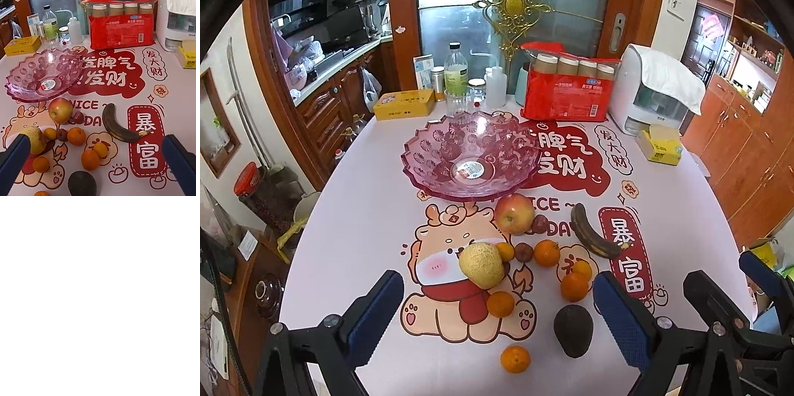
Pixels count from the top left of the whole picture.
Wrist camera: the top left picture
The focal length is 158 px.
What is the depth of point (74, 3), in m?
0.740
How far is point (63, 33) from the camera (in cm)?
74.4
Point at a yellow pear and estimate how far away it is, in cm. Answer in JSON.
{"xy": [37, 140], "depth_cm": 32.4}
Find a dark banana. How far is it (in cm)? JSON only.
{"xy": [110, 124], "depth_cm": 38.1}
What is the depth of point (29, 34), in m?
0.832
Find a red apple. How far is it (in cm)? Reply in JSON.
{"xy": [60, 110], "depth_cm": 39.1}
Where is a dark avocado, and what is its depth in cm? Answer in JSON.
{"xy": [83, 189], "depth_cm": 25.5}
